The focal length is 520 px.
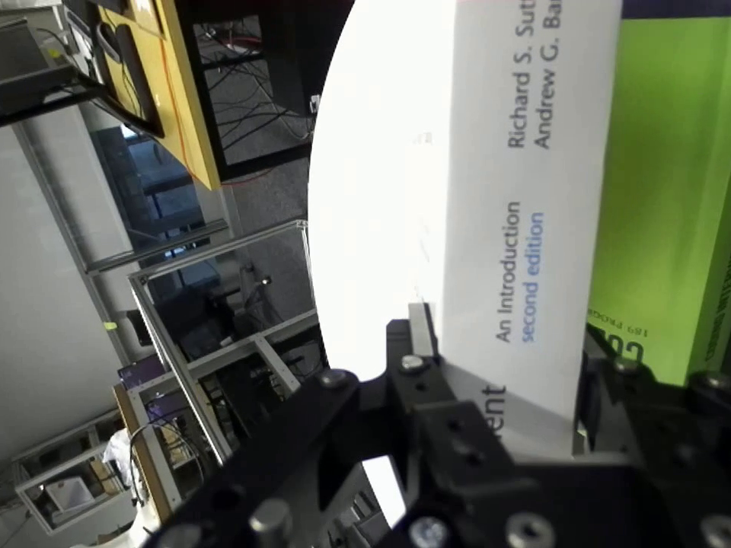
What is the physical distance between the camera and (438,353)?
0.426 feet

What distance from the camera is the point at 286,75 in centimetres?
127.5

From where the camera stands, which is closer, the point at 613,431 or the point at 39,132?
the point at 613,431

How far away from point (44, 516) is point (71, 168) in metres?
2.580

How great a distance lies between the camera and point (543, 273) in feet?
0.400

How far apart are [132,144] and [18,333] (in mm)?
1554

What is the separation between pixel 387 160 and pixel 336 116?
0.300 ft

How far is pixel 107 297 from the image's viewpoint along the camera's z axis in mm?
3934

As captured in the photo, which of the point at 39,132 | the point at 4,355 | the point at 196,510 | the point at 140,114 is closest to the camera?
the point at 196,510

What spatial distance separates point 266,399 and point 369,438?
8.649 ft

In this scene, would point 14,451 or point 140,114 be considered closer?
point 140,114

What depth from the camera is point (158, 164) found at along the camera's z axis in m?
3.802

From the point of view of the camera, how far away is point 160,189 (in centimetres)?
386.4

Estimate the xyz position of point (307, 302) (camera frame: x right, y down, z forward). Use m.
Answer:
(-0.352, 0.175, 3.207)

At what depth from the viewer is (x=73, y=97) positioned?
1.247 metres

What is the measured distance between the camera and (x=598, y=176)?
115 millimetres

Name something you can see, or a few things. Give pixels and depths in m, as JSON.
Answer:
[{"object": "thick white book", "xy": [523, 189], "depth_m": 0.117}]

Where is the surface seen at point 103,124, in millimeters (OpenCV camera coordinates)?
(-1757, -1006, 3573)
